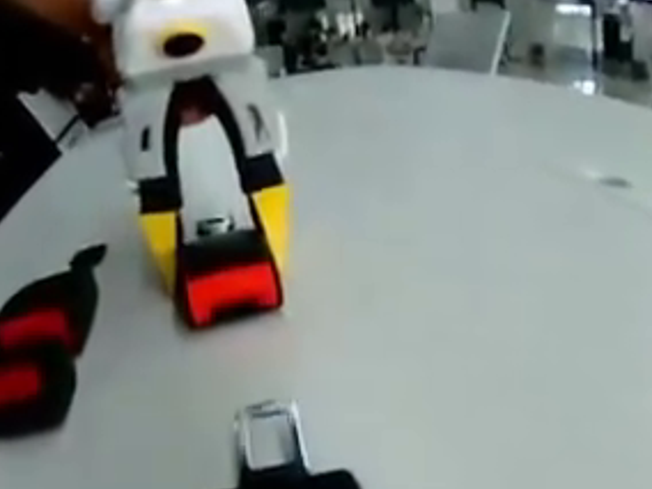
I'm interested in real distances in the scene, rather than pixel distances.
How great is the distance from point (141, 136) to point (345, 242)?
0.145m

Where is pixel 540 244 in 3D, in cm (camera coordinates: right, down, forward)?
(13.8, -0.5, 29.2)

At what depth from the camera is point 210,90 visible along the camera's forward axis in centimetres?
27.7

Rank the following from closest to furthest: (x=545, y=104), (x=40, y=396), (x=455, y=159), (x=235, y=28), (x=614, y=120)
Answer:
1. (x=40, y=396)
2. (x=235, y=28)
3. (x=455, y=159)
4. (x=614, y=120)
5. (x=545, y=104)

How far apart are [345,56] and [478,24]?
4.692 meters

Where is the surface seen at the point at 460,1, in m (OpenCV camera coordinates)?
(1.730, -3.159, 5.455)

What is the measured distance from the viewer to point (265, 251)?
0.244 meters

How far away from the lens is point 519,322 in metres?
0.218

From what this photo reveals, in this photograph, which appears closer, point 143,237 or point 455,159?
point 143,237

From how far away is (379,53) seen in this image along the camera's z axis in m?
5.450

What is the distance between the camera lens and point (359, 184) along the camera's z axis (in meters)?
0.430

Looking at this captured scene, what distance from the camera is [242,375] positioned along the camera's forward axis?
0.201m

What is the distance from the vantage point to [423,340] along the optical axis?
0.212m

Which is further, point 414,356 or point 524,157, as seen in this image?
point 524,157

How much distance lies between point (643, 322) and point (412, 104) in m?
0.685

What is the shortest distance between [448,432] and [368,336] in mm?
68

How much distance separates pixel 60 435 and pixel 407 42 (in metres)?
6.044

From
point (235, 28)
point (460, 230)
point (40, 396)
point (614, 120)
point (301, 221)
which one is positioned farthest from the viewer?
point (614, 120)

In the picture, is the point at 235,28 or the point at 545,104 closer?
the point at 235,28

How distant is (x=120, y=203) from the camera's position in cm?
48.7

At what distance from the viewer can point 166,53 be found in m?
0.233

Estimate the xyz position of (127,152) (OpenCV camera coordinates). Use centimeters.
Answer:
(-11.3, -5.8, 26.4)

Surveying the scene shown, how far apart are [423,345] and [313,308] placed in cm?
6.3
